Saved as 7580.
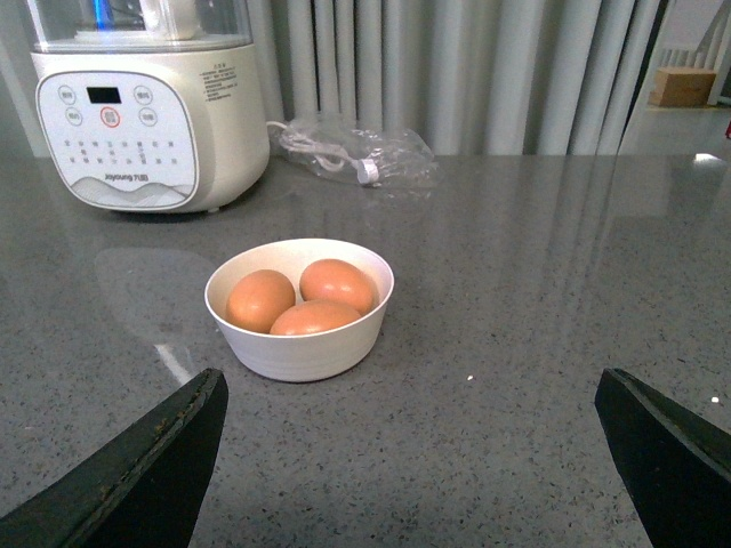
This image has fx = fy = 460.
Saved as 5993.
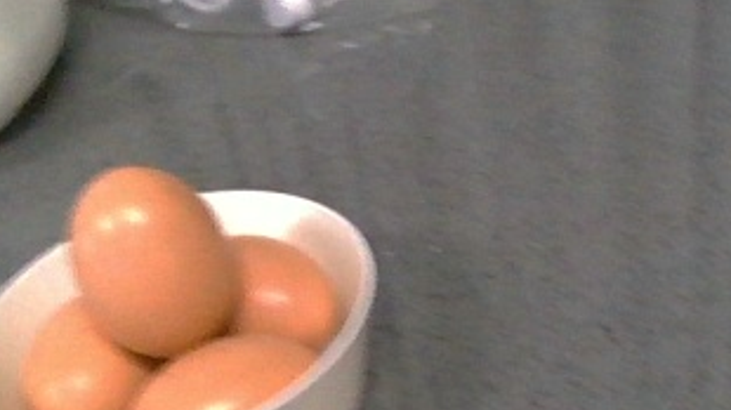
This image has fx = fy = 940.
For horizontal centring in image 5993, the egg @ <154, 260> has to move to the right.
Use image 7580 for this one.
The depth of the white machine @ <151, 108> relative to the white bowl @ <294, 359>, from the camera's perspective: farther.
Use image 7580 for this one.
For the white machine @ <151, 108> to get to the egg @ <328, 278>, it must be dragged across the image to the right.
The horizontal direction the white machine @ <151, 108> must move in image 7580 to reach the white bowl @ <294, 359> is right.
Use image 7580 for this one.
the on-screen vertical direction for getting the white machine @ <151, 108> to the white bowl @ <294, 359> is down
